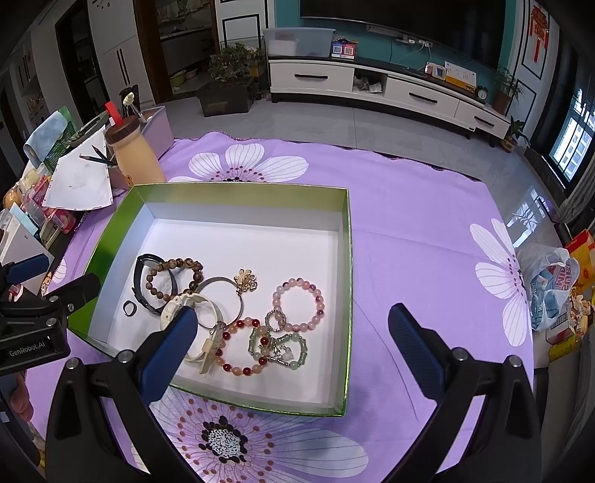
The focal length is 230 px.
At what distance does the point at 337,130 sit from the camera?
51.00 inches

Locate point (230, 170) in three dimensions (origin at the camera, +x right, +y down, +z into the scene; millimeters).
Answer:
(-110, -123, 369)

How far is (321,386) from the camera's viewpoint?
182 millimetres

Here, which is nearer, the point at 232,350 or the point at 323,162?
the point at 232,350

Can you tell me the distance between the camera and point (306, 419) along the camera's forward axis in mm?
166

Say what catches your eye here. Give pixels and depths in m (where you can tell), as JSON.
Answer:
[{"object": "snack bags", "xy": [573, 275]}, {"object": "purple cloth", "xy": [428, 242], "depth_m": 0.276}]

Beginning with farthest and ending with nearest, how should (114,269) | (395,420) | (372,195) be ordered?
1. (372,195)
2. (114,269)
3. (395,420)

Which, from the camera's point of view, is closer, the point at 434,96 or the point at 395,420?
the point at 395,420

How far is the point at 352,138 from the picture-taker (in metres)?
1.246

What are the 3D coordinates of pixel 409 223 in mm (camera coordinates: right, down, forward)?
(164, -26, 294)

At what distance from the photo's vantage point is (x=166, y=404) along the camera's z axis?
0.543 feet

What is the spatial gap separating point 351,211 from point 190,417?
1.047ft

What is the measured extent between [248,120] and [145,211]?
1.375 metres

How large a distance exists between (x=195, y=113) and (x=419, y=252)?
195.1 centimetres

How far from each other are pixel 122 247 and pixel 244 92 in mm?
1532

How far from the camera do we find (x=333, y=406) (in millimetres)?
157

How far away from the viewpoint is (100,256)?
0.197 meters

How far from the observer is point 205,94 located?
136.0 cm
